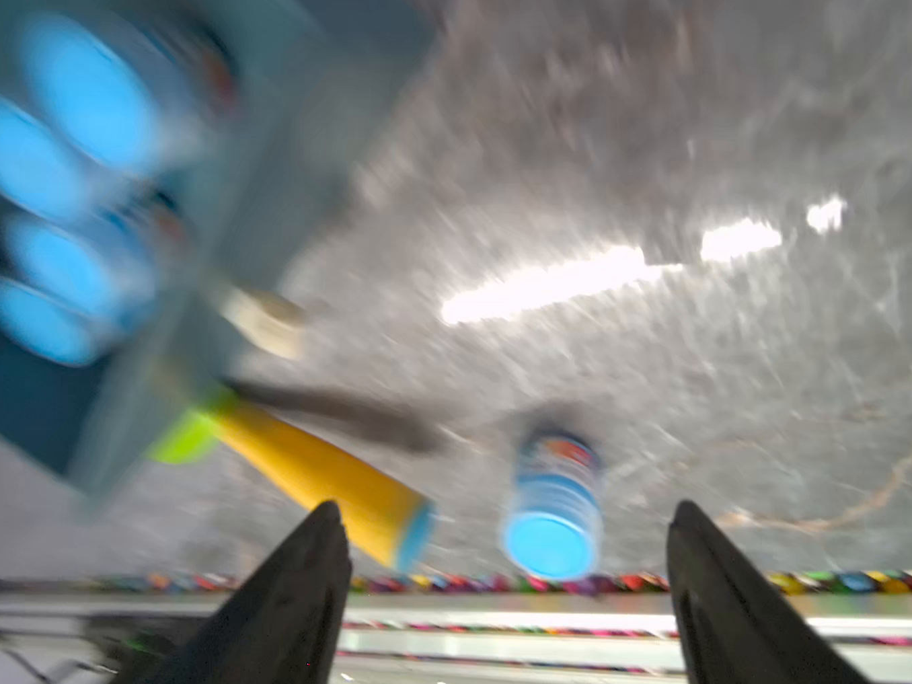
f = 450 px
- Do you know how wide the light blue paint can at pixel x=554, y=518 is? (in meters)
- The light blue paint can at pixel x=554, y=518: about 0.031m.
